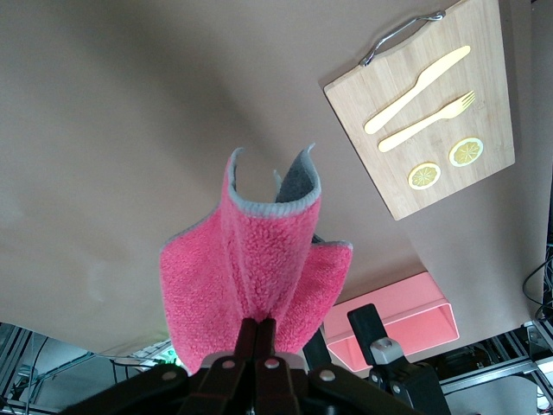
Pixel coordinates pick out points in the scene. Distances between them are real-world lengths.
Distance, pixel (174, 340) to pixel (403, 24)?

47.2 cm.

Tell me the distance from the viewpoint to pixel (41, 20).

38.6 cm.

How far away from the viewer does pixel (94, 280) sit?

73.1 cm.

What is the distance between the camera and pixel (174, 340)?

19.8 cm.

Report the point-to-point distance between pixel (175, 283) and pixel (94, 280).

64.5 cm.

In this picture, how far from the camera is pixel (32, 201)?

55.8 cm.

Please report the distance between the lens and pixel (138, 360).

102.1 cm.

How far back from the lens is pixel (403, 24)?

44.8 cm.

